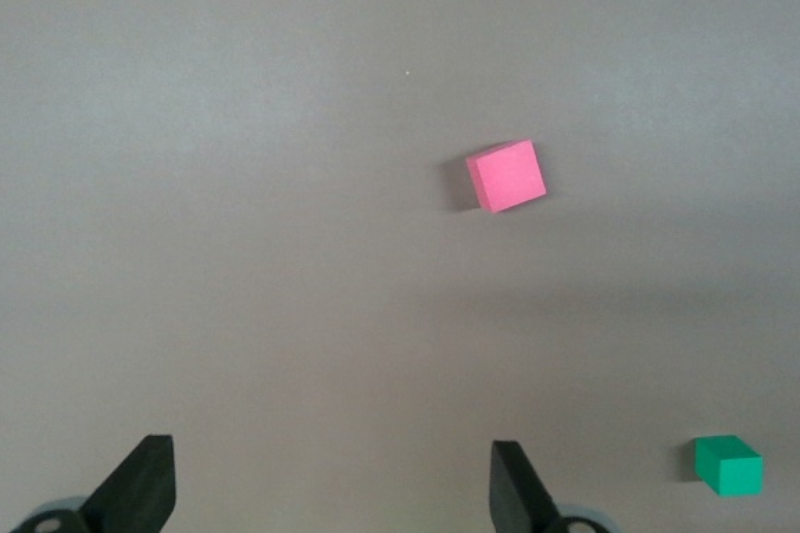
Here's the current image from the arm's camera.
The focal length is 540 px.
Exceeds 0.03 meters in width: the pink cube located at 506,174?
Yes

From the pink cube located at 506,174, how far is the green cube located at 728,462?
Measured in 3D, the distance from the pink cube located at 506,174 to the green cube located at 728,462 is 0.45 meters.

